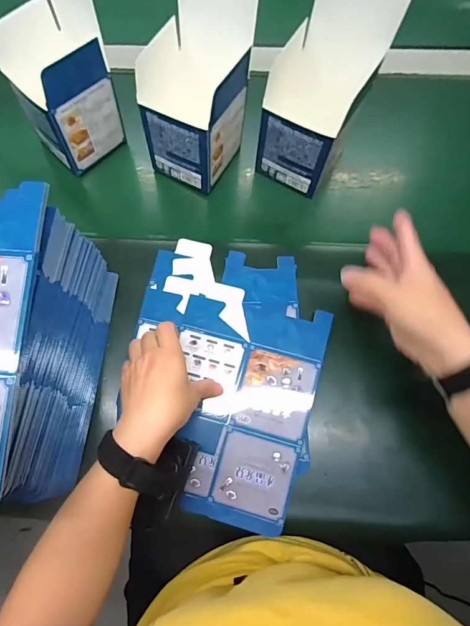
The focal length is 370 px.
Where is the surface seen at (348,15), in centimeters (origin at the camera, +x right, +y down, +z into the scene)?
(9.8, -26.2, 38.1)

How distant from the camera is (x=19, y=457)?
0.29m

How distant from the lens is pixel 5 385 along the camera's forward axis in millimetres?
244

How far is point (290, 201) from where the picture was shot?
539mm

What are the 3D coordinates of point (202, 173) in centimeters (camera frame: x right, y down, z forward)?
(-3.9, -15.5, 44.5)

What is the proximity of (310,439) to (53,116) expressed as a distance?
1.407ft

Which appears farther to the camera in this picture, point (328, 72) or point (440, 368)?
point (328, 72)

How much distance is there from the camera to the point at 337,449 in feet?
1.27

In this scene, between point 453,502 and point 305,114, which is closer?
point 453,502

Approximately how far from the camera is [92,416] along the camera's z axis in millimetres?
380

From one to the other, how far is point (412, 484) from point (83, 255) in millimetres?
410

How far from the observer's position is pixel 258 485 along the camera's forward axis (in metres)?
0.37

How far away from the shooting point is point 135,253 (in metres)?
0.43

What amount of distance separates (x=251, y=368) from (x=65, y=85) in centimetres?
34.3

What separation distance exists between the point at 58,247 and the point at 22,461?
19.0cm

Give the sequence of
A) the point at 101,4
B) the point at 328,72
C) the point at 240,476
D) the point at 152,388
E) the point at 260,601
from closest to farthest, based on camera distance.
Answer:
1. the point at 260,601
2. the point at 152,388
3. the point at 240,476
4. the point at 328,72
5. the point at 101,4

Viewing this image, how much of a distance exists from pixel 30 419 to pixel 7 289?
118 millimetres

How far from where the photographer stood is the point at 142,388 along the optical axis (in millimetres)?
319

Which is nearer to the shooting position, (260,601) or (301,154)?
(260,601)

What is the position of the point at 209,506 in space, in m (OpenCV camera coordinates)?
(-0.026, 0.198, 0.357)

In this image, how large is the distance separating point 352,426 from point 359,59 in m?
0.36

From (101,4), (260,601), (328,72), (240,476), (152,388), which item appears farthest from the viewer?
(101,4)

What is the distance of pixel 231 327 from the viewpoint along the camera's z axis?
0.41m
